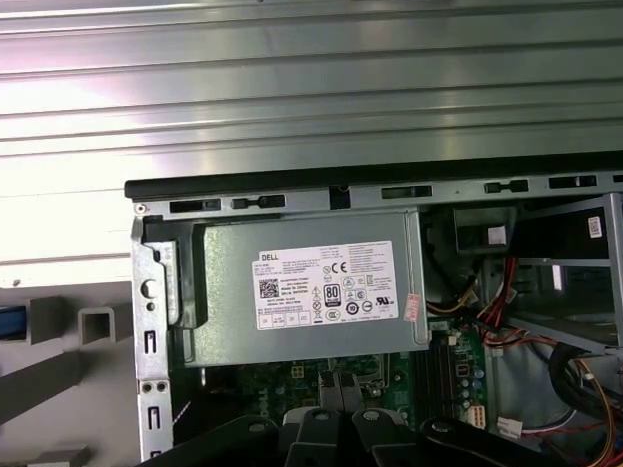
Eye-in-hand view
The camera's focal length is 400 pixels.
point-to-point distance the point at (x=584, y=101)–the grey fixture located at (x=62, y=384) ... 55.2 centimeters
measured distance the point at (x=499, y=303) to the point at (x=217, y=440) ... 27.9 centimeters
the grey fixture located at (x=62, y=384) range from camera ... 33.3 centimeters
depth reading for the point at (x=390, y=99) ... 38.5 centimeters
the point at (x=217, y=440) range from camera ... 9.7 centimeters
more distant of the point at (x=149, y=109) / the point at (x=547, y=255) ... the point at (x=149, y=109)
